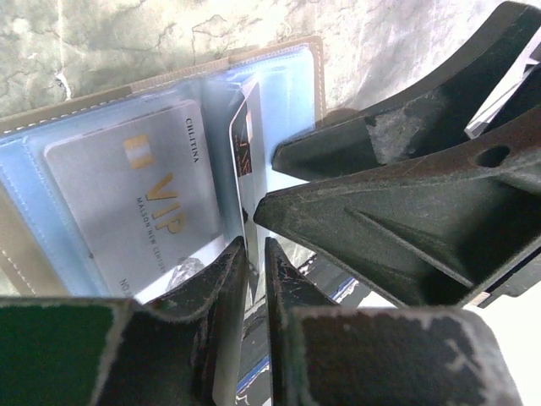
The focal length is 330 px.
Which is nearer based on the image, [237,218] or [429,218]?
[429,218]

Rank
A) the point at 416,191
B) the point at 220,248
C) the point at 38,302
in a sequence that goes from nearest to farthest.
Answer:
the point at 38,302 → the point at 416,191 → the point at 220,248

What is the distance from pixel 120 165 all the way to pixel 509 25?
6.04 inches

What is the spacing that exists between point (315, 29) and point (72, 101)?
0.12 m

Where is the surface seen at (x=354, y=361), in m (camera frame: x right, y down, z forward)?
(0.009, 0.016, 0.033)

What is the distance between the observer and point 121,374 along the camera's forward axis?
34 mm

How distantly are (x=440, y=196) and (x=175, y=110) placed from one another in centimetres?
9.6

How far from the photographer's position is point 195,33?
0.12 meters

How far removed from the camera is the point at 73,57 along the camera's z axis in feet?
0.33

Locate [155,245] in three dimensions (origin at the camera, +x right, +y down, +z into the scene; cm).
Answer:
(-4.6, 1.7, 13.5)

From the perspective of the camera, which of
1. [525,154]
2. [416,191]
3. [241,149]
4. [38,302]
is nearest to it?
[38,302]

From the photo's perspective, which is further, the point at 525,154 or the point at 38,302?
the point at 525,154

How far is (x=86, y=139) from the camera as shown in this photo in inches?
4.05

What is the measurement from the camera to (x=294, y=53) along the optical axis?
16.1 cm

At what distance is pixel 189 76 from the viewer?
13.0 centimetres

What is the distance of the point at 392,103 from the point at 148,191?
0.11m

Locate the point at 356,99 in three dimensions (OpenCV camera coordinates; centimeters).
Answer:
(5.5, -6.7, 21.1)

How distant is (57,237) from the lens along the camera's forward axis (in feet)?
0.35

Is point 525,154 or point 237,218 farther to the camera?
point 237,218

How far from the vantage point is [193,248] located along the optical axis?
5.88 inches

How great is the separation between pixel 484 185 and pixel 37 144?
13.5cm

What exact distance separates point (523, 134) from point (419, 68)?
0.19 m

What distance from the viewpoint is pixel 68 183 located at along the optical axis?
10.4 cm
